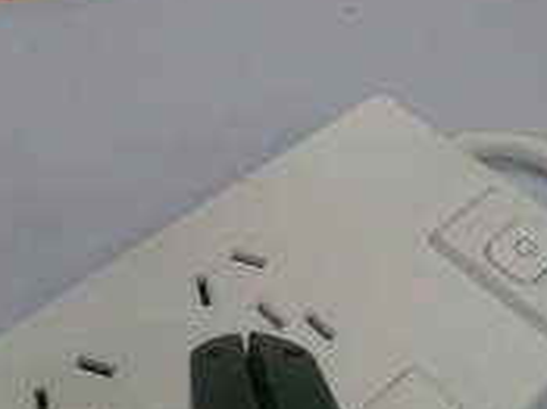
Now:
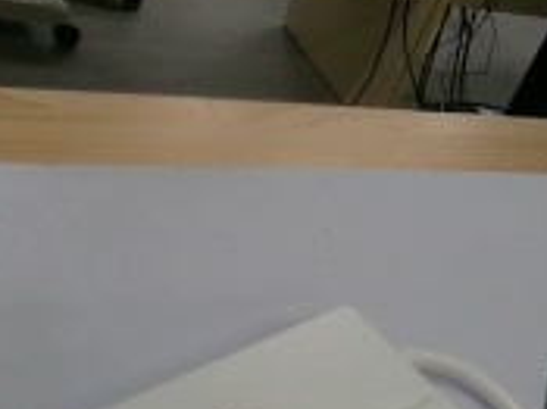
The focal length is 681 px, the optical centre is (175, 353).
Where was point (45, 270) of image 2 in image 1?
[23, 124]
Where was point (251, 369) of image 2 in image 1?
[268, 193]
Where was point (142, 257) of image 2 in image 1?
[132, 87]
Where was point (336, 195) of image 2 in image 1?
out of view
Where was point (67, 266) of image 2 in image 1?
[47, 116]
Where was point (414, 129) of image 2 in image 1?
out of view
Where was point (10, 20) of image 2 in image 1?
out of view
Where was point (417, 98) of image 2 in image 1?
out of view
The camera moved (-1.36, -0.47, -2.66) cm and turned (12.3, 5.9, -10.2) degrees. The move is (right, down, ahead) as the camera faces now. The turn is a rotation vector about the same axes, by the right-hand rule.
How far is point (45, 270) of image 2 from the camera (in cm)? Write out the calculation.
Same point in image 1: (23, 124)
Lens distortion: small
With the camera's turn undone = (23, 124) rotated by (-12.3, -5.9, 10.2) degrees = (-13, 245)
Shift in x = -13 - 45 = -58 px
Pixels from centre = -13 - 175 = -188 px
Depth = (focal length · move right - pixels from centre · move ahead) / shift = (681 · (-1.36) - (-188) · (-2.66)) / (-58) = (-926.16 - 500.08) / (-58) = -1426.24 / (-58) = 24.6 cm
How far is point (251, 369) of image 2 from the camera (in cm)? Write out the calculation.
Same point in image 1: (268, 193)
Lens distortion: small
With the camera's turn undone = (268, 193) rotated by (-12.3, -5.9, 10.2) degrees = (209, 354)
Shift in x = 209 - 251 = -42 px
Pixels from centre = 209 - 175 = 34 px
Depth = (focal length · move right - pixels from centre · move ahead) / shift = (681 · (-1.36) - 34 · (-2.66)) / (-42) = (-926.16 - (-90.44)) / (-42) = -835.72 / (-42) = 19.9 cm
